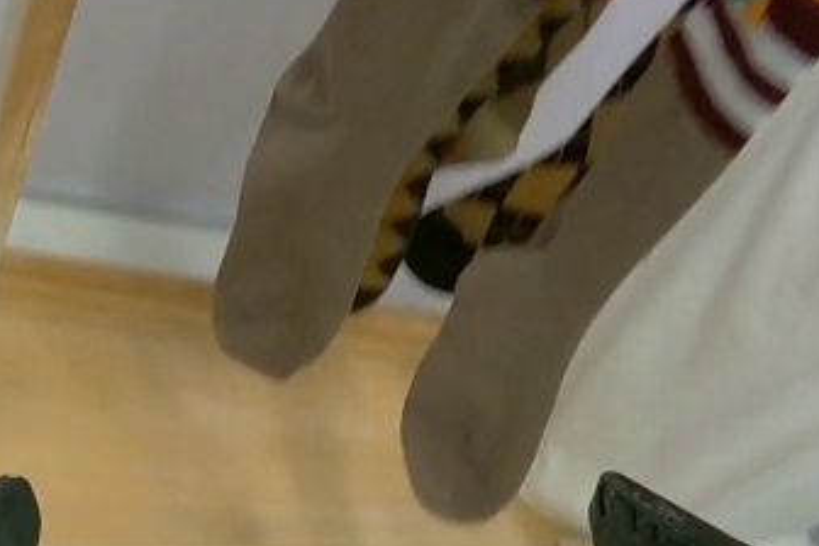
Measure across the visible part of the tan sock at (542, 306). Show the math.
True size ≈ 27.8 cm
Edges: (415, 489), (745, 17)
Apparent size = √((745 − 415)² + (489 − 17)²) = 576 px
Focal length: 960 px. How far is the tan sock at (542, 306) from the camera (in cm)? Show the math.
Distance = focal length × true size / apparent size = 960 × 27.8 / 576 = 46.3 cm
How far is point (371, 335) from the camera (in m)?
0.764
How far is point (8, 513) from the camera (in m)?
0.137
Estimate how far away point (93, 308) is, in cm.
66.4
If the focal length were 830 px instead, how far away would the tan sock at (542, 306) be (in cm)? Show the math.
Distance = focal length × true size / apparent size = 830 × 27.8 / 576 = 40.1 cm
